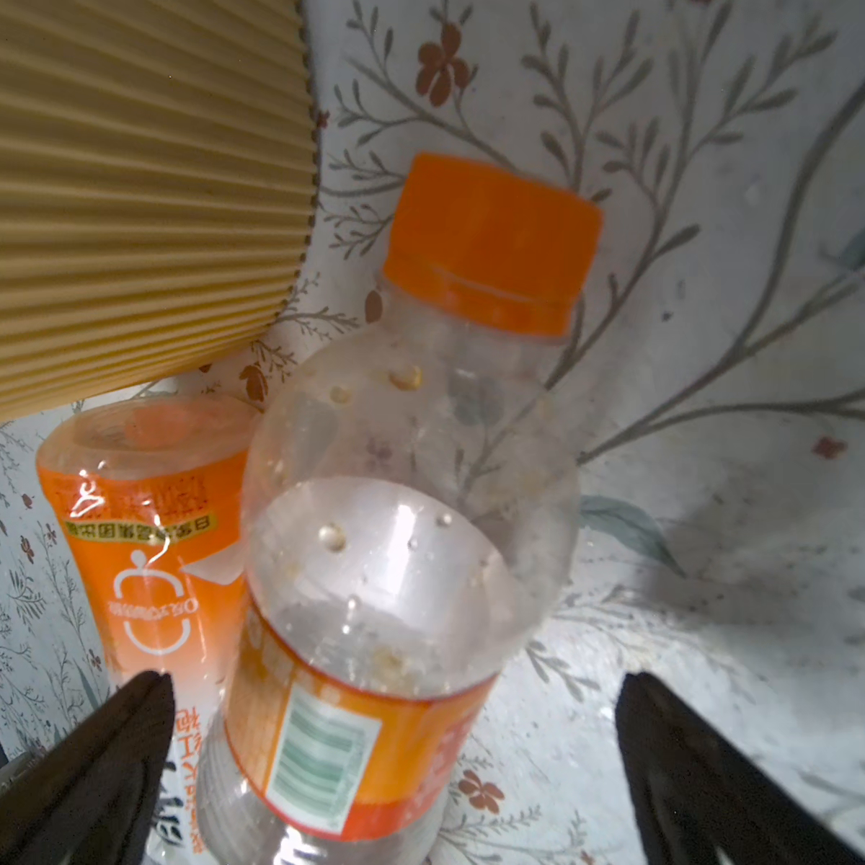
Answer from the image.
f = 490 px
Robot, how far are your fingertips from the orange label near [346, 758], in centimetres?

1.4 centimetres, roughly.

